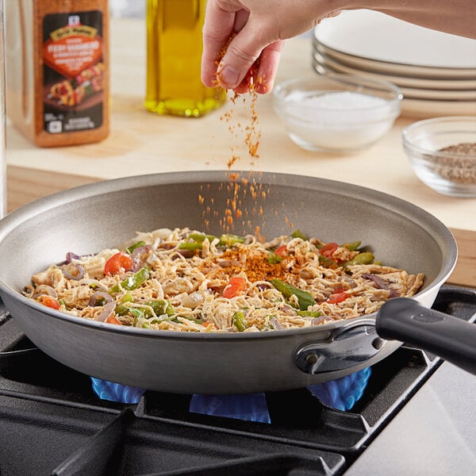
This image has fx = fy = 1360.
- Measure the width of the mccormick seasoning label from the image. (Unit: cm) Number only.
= 5.1
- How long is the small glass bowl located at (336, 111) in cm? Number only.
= 10.9
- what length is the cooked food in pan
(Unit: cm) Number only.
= 26.6
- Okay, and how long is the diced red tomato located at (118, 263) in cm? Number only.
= 2.0
